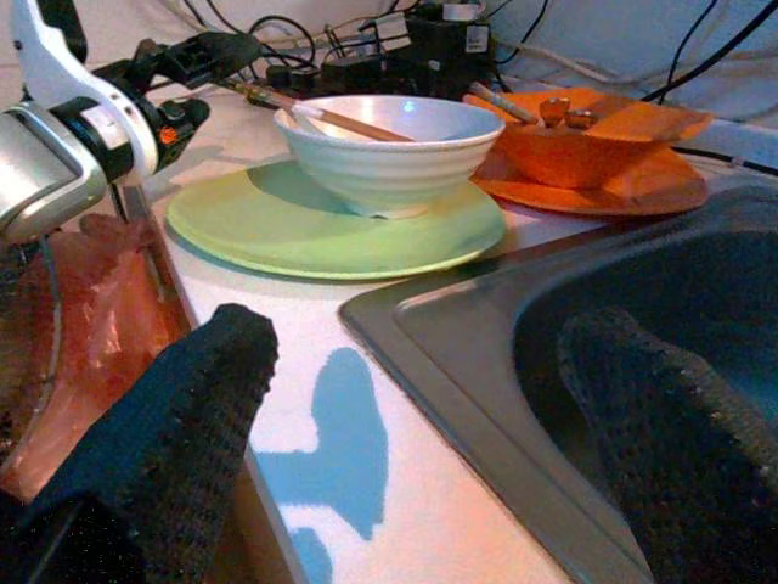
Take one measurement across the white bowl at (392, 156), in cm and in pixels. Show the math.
Actual span ≈ 12.2 cm
Opposite edges: (296, 156), (485, 156)
Apparent span = 485 − 296 = 189 px
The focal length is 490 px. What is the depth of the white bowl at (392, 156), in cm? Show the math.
Distance = focal length × actual span ÷ apparent span = 490 × 12.2 ÷ 189 = 31.6 cm
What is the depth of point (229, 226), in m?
0.333
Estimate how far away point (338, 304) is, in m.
0.268
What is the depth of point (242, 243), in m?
0.314
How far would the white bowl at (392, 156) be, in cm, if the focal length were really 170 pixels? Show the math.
Distance = focal length × actual span ÷ apparent span = 170 × 12.2 ÷ 189 = 11.0 cm
